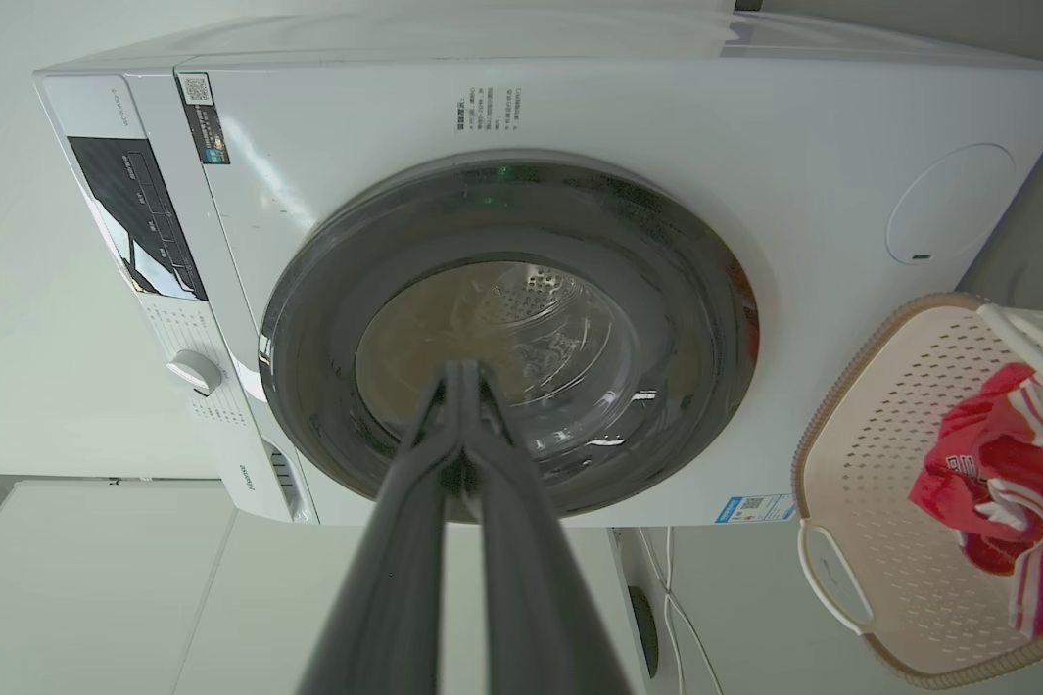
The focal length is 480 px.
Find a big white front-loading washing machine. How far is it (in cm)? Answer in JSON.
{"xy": [627, 202], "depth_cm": 36.2}
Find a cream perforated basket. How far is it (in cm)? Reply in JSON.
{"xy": [923, 603], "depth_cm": 43.0}
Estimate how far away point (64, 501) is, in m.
1.379
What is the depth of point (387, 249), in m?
0.389
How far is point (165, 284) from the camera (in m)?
0.472
